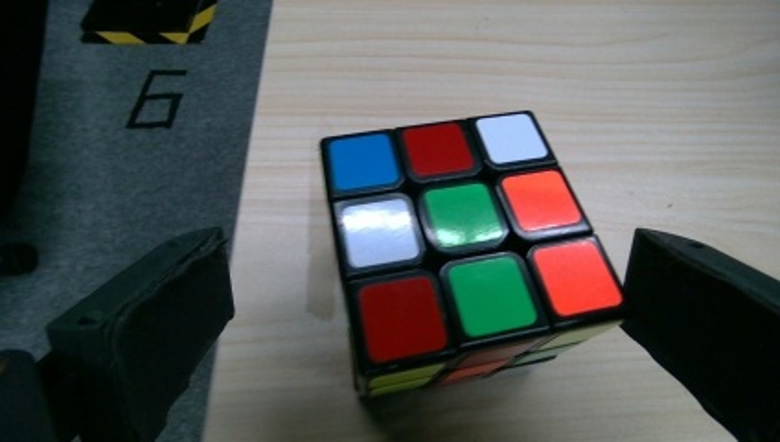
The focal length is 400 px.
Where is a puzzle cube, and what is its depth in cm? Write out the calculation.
Pixel: (481, 284)
Edge pixels: (340, 268), (591, 230)
Size in the image = √((591 - 340)² + (268 - 230)²) = 254 px
True size ≈ 5.4 cm
Depth = focal length · true size / size in the image = 400 · 5.4 / 254 = 8.5 cm
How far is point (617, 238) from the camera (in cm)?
15.1
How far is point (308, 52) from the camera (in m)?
0.198
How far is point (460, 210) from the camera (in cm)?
8.8
